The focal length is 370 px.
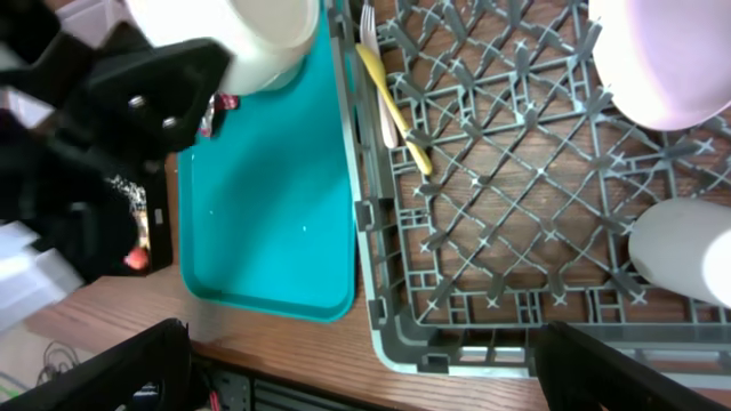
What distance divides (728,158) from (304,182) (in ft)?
1.380

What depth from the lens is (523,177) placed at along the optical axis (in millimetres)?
379

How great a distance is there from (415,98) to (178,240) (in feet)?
1.443

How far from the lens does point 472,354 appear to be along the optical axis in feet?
1.131

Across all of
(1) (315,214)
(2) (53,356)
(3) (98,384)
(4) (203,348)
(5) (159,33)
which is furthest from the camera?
(2) (53,356)

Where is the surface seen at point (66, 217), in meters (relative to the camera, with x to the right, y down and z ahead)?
(-0.221, 0.010, 0.275)

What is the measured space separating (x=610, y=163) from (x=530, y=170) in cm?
6.9

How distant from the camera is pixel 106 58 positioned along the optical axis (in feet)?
0.688

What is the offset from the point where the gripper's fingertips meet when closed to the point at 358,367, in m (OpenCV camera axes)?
(-0.005, 0.174, 0.377)

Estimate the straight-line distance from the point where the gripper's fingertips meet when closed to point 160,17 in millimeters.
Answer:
201

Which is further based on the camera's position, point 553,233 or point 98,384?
point 553,233

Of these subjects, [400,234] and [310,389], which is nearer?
[400,234]

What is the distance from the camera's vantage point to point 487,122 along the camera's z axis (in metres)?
0.387

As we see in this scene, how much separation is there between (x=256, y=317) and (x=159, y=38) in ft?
1.393

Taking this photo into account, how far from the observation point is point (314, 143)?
484mm

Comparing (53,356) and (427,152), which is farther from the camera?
(53,356)

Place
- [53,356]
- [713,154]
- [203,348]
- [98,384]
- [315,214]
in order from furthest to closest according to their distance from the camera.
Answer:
[53,356], [203,348], [315,214], [713,154], [98,384]

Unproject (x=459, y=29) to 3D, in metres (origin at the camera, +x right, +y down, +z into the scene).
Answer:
(0.097, -0.175, 0.368)

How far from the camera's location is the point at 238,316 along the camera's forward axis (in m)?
0.552

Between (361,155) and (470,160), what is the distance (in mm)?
120

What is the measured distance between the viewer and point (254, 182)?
528 mm

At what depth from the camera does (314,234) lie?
0.489 m

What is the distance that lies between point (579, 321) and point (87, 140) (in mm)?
430

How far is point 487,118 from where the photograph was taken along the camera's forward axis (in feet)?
1.267

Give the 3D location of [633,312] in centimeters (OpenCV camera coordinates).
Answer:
(25.2, 10.1, 34.2)

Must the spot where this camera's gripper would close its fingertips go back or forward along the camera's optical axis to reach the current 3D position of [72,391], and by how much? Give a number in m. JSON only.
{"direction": "back", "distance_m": 0.036}

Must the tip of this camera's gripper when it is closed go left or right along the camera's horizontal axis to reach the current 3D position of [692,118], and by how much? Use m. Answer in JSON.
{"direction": "right", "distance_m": 0.212}
